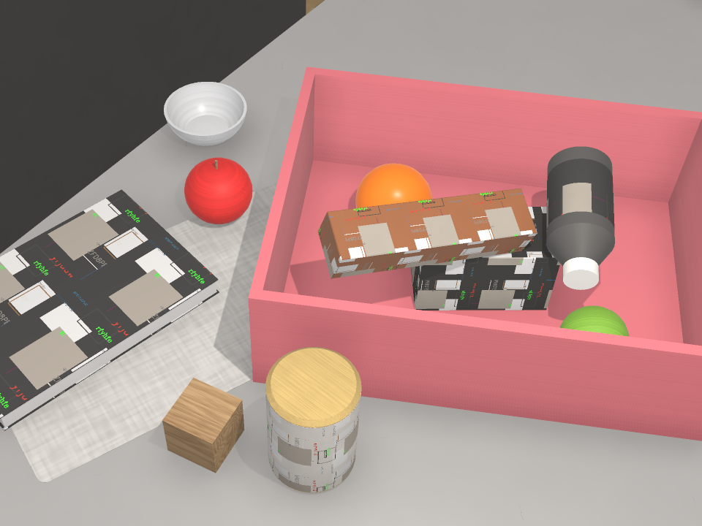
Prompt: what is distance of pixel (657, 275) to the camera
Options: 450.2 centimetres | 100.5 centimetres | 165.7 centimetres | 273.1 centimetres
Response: 100.5 centimetres

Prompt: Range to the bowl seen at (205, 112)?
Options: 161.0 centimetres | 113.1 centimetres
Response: 113.1 centimetres

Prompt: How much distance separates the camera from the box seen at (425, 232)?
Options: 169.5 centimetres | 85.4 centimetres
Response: 85.4 centimetres

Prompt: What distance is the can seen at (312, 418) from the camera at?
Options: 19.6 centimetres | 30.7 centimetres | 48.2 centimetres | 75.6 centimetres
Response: 75.6 centimetres

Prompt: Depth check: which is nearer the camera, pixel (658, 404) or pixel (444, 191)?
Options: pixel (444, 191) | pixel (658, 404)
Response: pixel (658, 404)

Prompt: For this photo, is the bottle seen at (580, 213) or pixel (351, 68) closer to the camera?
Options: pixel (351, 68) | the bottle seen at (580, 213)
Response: the bottle seen at (580, 213)

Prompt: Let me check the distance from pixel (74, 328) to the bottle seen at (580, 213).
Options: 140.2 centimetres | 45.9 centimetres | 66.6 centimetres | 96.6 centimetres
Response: 45.9 centimetres

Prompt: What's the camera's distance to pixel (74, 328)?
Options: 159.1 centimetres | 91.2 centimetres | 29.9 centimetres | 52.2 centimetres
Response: 91.2 centimetres

